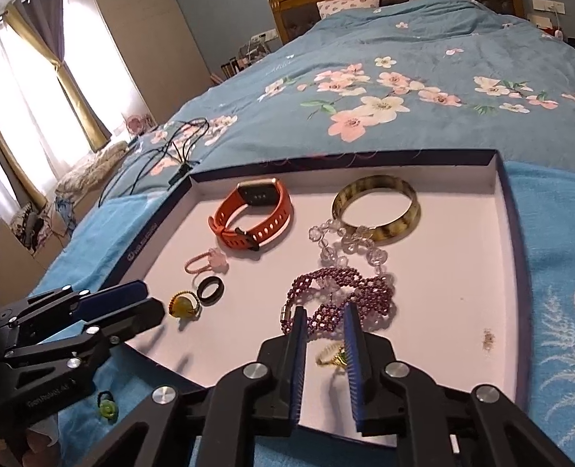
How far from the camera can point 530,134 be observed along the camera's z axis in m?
0.309

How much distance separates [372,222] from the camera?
0.198 m

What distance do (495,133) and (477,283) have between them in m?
0.318

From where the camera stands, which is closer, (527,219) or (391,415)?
(391,415)

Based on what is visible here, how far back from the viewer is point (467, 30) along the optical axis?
3.161ft

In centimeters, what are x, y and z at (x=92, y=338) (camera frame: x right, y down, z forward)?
(-10.4, 5.3, 12.4)

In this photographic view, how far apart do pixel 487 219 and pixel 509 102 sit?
0.458 m

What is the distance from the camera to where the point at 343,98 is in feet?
1.630

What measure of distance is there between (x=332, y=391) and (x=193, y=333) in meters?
0.106

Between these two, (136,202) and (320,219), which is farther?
(136,202)

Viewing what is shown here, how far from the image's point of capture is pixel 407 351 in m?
0.129

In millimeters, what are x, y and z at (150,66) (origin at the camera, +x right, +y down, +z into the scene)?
(-1213, -1413, 2059)

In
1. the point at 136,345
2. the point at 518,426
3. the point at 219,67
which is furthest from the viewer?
the point at 219,67

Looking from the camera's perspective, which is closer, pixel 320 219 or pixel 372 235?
pixel 372 235

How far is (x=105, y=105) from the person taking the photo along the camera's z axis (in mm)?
2046

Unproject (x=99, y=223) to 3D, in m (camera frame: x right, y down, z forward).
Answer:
(-0.318, -0.018, 0.427)

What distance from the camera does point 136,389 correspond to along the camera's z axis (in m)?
0.172

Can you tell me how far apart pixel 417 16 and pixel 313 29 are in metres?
0.679

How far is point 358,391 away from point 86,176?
232.2cm

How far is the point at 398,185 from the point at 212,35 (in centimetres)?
286.4

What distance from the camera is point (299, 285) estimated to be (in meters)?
0.175

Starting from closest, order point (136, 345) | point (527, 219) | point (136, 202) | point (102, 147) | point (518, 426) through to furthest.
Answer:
point (518, 426) → point (527, 219) → point (136, 345) → point (136, 202) → point (102, 147)

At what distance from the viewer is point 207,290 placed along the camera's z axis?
21.4 centimetres
